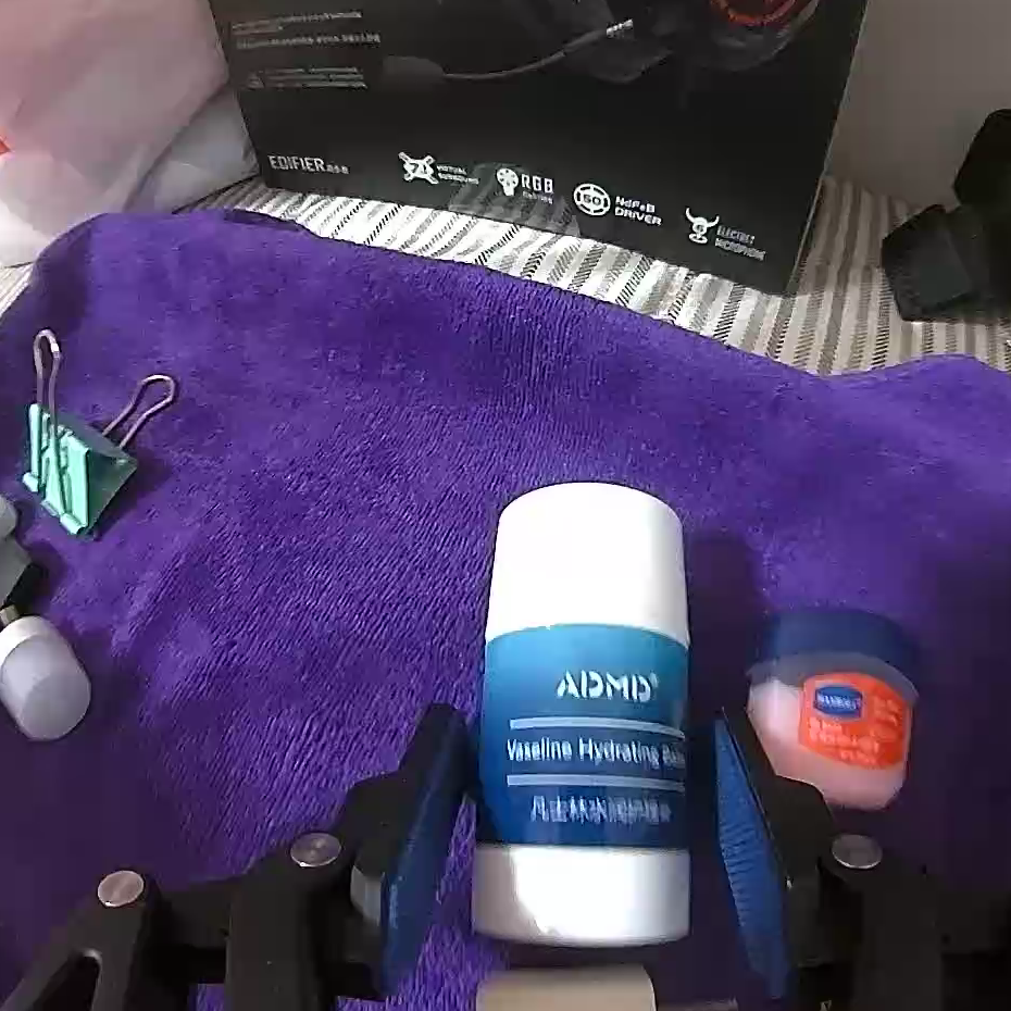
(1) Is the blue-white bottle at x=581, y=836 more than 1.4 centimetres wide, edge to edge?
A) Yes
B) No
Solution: A
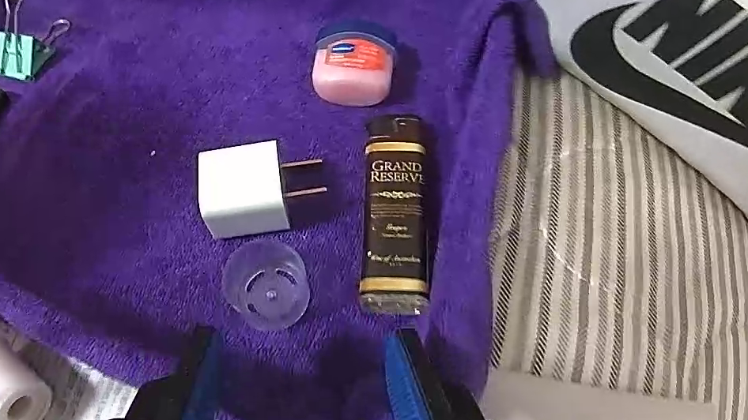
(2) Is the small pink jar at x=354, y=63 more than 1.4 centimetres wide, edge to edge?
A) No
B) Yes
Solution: B
